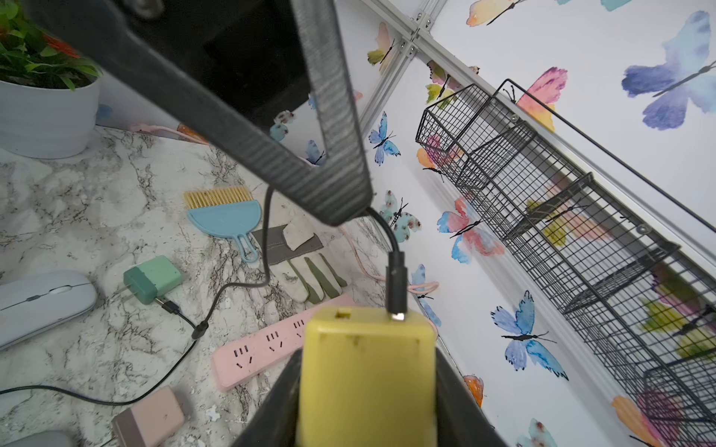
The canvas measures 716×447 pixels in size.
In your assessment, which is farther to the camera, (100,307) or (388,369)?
(100,307)

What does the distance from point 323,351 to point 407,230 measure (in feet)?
1.974

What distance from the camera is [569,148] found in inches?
15.86

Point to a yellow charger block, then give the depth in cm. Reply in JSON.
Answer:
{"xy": [366, 386], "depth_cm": 7.1}

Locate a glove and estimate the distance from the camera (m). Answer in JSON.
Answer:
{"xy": [305, 271], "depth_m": 0.462}

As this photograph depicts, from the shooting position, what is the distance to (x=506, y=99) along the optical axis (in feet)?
1.509

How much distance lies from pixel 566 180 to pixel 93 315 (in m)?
0.664

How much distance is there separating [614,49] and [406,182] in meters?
0.412

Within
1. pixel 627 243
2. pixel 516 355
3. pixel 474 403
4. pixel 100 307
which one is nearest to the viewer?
pixel 474 403

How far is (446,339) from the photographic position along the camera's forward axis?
572 millimetres

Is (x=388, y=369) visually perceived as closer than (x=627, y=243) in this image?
Yes

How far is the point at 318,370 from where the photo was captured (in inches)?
2.83

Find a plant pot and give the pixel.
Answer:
[46, 112]

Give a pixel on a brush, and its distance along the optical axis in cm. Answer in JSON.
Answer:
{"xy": [225, 216], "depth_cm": 44.2}

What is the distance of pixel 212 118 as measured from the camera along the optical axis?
58 millimetres

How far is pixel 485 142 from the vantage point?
0.495m

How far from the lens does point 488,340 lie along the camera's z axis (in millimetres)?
510

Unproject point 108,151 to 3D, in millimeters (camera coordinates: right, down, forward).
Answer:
(-416, -110, 413)

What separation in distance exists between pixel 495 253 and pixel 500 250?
1.1 cm

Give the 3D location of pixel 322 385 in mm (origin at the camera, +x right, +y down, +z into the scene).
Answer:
(-11, 43, 71)

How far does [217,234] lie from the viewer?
416mm
